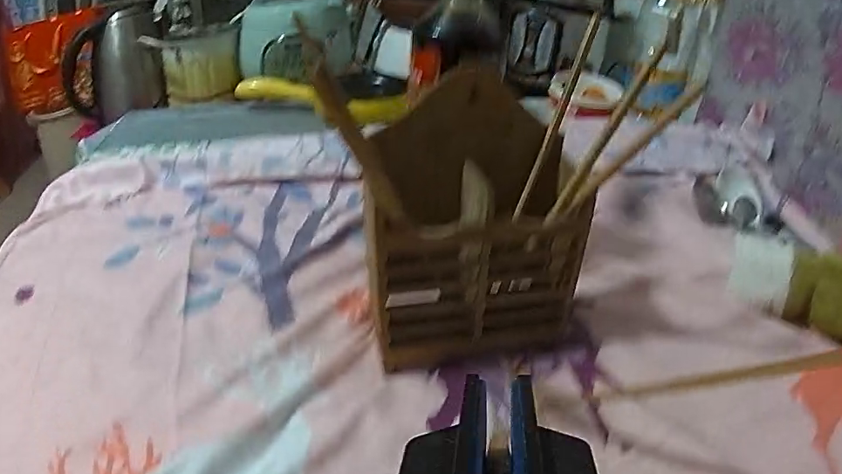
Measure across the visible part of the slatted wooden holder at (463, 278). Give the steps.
Actual size ≈ 19.8 cm
Opposite edges: (466, 69), (493, 351)
Apparent size = √((493 − 466)² + (351 − 69)²) = 283 px
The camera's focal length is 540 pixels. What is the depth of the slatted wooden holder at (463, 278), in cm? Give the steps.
Depth = focal length × actual size ÷ apparent size = 540 × 19.8 ÷ 283 = 37.8 cm
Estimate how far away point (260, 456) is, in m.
0.29
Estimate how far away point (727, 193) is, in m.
0.65
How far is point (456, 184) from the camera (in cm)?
37.1
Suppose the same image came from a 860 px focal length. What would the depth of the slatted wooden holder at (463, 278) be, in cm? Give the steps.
Depth = focal length × actual size ÷ apparent size = 860 × 19.8 ÷ 283 = 60.2 cm
